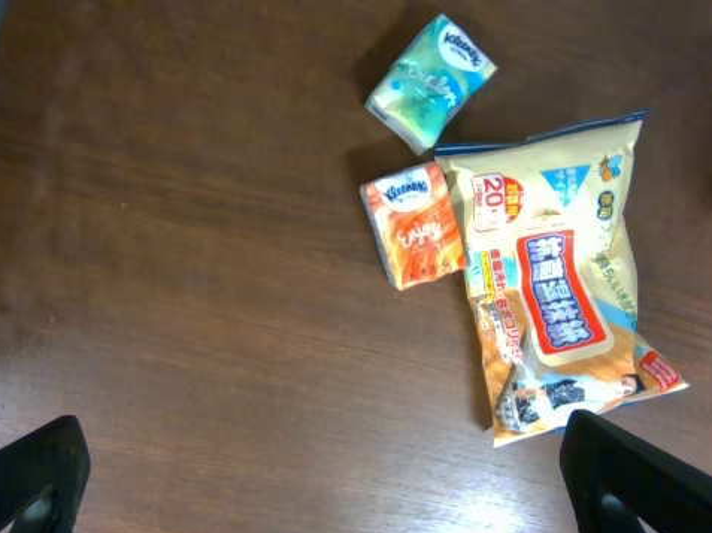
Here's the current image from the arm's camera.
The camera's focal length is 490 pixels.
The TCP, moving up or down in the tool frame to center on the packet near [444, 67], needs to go 2 inches up.
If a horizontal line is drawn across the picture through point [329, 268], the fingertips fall below it.
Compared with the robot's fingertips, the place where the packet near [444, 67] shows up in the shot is higher.
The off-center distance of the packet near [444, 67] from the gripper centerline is 3 inches right.
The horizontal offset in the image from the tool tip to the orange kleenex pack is 2 inches right.
